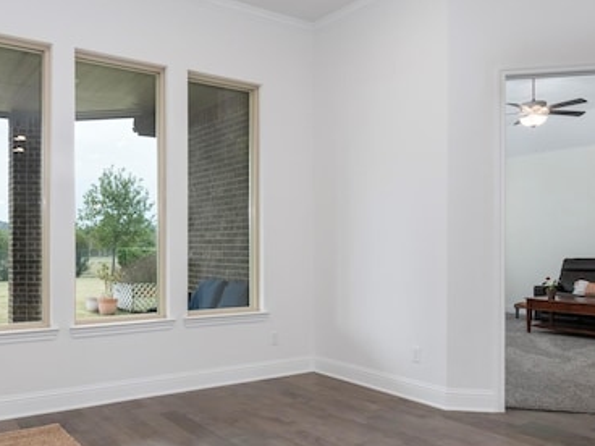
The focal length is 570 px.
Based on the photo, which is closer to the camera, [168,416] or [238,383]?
[168,416]

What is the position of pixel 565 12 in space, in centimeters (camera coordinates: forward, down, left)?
(415, -141, -179)

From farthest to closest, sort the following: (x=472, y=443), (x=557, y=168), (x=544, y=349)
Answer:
1. (x=557, y=168)
2. (x=544, y=349)
3. (x=472, y=443)

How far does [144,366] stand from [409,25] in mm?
3273

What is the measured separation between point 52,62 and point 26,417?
2426mm

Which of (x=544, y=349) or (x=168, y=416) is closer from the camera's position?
(x=168, y=416)

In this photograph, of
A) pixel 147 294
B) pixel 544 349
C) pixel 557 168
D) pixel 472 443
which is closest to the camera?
pixel 472 443

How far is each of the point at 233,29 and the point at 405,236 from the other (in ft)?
7.33

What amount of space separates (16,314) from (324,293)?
8.48 feet

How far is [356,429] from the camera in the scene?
140 inches

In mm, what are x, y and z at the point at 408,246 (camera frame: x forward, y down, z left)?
(4455, 188, -836)

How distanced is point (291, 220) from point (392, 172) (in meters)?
1.05

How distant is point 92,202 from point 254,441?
212 centimetres

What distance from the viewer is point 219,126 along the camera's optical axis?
16.1 feet

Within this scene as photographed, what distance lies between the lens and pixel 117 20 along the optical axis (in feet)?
13.9

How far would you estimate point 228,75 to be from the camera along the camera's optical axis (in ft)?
15.9

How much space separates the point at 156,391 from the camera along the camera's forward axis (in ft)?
13.8

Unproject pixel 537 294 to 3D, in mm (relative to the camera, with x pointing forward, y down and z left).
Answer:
(9165, 1139, -3703)

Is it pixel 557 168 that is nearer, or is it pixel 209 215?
pixel 209 215

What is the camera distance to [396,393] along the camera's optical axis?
14.5 ft

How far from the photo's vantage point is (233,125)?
16.5 feet

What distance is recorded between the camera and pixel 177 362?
4.37 meters

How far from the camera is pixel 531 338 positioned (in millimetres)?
7613
